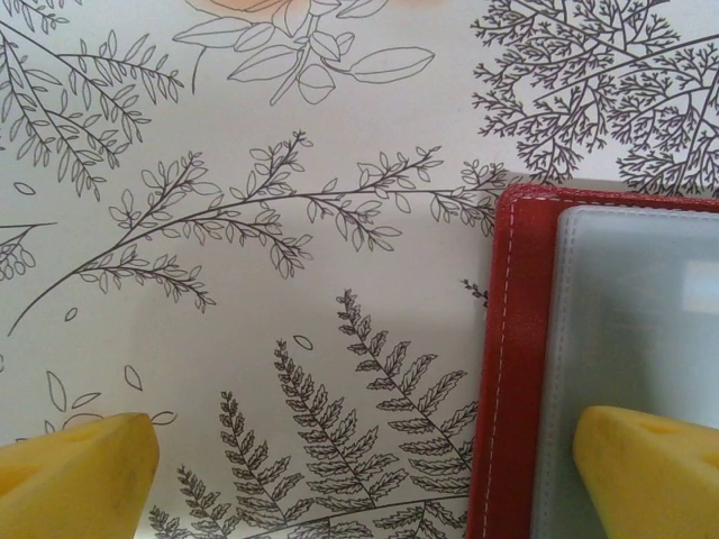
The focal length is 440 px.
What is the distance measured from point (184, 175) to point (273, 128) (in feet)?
0.081

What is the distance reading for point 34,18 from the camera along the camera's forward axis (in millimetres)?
110

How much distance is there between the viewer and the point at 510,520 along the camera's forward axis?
9.8 cm

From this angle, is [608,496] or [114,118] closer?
[608,496]

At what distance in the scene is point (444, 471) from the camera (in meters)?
0.102

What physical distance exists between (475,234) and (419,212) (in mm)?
14

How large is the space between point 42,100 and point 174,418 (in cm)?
8.6

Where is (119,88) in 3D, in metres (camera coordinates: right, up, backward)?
(-0.061, 0.046, -0.109)

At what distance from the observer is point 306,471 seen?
0.340 feet

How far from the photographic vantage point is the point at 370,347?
104mm

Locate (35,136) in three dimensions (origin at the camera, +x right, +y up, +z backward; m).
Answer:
(-0.083, 0.034, -0.109)

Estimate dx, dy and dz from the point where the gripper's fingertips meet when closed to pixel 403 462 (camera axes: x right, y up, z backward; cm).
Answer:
(0.8, -1.1, -0.9)

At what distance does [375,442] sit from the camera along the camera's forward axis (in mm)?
103

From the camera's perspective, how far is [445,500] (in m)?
0.102

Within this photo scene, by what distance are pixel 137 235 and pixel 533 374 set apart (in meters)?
0.099

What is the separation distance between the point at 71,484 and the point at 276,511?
0.162ft

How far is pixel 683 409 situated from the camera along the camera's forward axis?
9.5 cm

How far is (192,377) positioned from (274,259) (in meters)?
0.035

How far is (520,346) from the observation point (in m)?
0.098

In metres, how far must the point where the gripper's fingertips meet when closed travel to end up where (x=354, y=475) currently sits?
0.018

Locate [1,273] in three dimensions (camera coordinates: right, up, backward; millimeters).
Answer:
(-90, -1, -108)

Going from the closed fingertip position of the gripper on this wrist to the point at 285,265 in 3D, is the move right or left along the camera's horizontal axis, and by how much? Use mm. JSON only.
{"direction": "left", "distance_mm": 20}

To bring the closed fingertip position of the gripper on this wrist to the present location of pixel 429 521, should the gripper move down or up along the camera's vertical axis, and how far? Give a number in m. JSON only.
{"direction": "down", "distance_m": 0.025}
